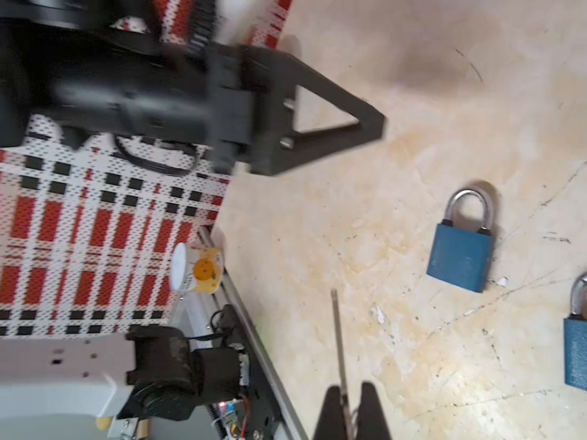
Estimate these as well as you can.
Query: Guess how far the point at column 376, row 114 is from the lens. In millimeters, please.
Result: About 225 mm.
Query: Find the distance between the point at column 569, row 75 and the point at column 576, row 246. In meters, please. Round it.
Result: Close to 0.11 m.
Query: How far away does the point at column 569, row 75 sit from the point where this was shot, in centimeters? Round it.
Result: I'd say 21 cm.
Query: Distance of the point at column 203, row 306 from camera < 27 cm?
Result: Nope.
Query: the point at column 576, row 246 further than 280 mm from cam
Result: Nope.
